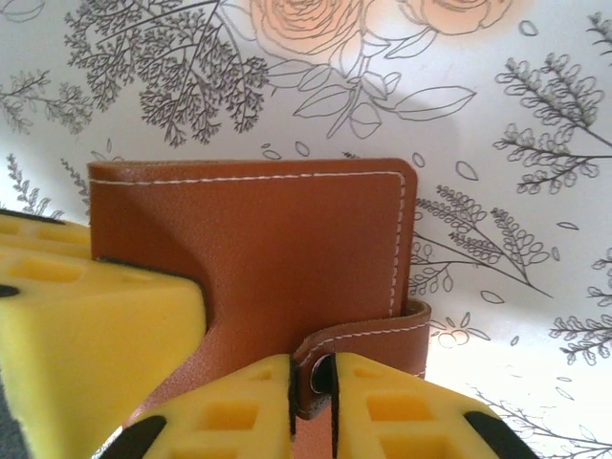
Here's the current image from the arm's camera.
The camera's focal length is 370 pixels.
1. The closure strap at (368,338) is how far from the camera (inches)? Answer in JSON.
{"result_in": 3.8}
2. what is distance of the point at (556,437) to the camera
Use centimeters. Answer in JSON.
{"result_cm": 10.9}
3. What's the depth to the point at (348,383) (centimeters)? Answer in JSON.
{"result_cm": 7.3}
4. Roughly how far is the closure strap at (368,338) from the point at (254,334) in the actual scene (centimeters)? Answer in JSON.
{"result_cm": 2.9}
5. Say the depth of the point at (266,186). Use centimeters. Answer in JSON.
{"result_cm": 8.3}
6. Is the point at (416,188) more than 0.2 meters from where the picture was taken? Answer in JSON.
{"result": false}
